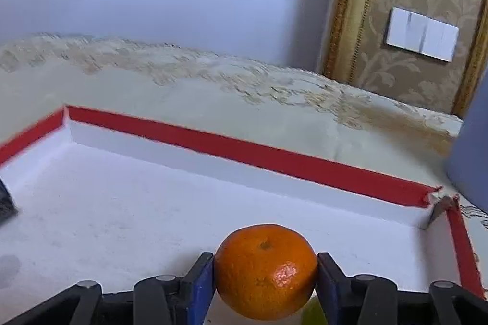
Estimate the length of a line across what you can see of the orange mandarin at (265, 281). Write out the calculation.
Real size ~ 3.7 cm
Opposite edges: (265, 223), (265, 320)
Size in the image = 320 - 223 = 97 px
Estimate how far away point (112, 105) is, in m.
0.36
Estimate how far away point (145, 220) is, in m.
0.22
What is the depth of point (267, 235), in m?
0.13
